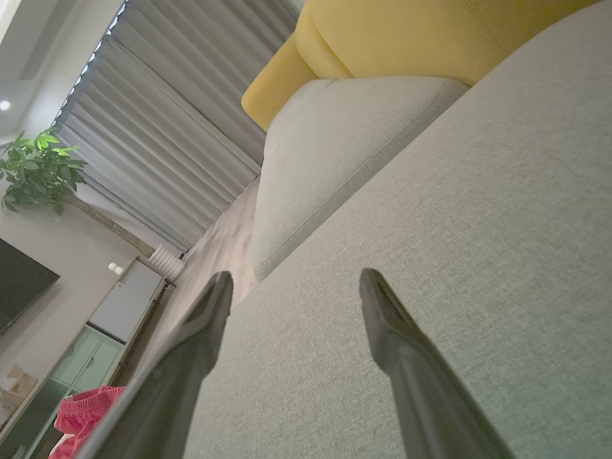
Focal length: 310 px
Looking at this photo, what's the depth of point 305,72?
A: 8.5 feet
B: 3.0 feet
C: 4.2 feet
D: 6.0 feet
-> A: 8.5 feet
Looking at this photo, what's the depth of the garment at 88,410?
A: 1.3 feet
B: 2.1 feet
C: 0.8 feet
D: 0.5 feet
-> A: 1.3 feet
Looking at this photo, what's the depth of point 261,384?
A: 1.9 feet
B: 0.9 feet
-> B: 0.9 feet
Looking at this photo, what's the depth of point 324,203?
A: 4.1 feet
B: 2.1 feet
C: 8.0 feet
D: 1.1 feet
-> B: 2.1 feet
